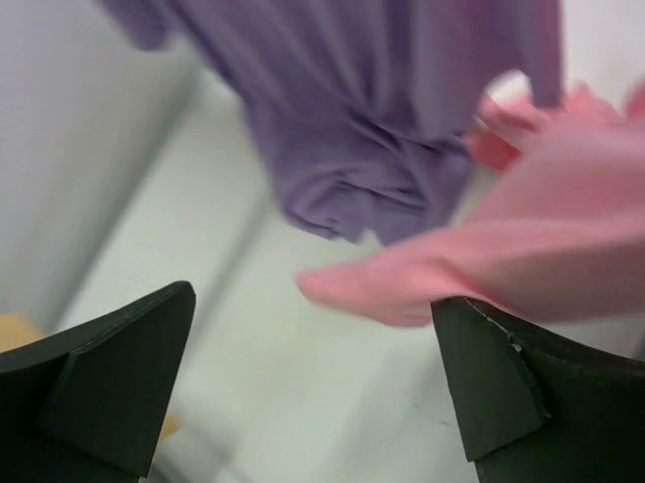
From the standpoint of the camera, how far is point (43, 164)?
0.57 metres

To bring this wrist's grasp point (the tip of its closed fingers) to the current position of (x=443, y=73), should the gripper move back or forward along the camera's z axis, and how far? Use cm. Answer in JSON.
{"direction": "forward", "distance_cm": 17.6}

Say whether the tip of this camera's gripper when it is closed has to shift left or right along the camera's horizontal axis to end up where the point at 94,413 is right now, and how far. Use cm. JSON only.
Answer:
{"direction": "left", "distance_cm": 4.6}

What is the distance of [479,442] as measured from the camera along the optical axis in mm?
104

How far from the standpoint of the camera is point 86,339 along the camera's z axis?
91 millimetres

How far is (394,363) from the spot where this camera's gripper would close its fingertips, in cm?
35.1

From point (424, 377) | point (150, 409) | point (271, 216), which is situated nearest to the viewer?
point (150, 409)

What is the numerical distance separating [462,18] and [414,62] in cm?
6.3

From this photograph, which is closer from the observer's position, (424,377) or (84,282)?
(424,377)

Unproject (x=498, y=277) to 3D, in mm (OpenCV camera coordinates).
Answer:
(55, 10, 125)

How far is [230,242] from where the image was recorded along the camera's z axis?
0.58 meters

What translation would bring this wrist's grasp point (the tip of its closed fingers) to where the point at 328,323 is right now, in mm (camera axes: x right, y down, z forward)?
(9, 82, 355)

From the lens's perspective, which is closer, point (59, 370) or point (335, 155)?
point (59, 370)

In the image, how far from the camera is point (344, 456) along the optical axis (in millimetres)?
466

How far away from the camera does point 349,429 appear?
1.542ft

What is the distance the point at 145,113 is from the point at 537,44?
59.8 cm

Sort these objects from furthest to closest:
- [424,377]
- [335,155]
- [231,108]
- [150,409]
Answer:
[231,108]
[335,155]
[424,377]
[150,409]

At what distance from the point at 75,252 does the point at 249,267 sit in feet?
1.11

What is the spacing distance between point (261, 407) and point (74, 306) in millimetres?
391

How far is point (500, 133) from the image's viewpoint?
430mm

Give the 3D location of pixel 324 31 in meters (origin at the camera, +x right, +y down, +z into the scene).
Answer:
(-0.001, -0.207, 0.376)

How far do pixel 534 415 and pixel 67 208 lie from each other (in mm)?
721

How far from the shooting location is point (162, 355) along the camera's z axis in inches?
4.84

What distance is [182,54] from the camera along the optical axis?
2.175 ft

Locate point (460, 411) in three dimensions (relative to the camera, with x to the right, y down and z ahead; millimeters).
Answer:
(41, 50, 119)

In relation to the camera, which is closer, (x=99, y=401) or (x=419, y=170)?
(x=99, y=401)
